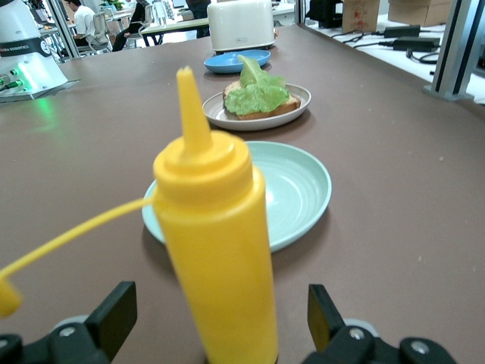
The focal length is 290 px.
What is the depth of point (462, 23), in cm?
43.3
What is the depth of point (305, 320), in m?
0.208
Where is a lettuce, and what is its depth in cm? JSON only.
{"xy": [263, 92], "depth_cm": 50.5}
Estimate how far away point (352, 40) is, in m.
1.004
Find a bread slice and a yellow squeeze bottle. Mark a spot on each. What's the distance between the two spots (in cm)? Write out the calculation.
Bread slice: at (293, 102), depth: about 51.0 cm
Yellow squeeze bottle: at (209, 205), depth: about 10.1 cm
Offset across the image: about 17.7 cm
Depth offset = 51.0 - 10.1 = 40.9 cm
Total distance = sqrt(offset across the image^2 + depth offset^2) = sqrt(17.7^2 + 40.9^2) = 44.6 cm
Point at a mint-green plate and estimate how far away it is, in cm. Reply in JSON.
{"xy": [298, 183], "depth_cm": 33.1}
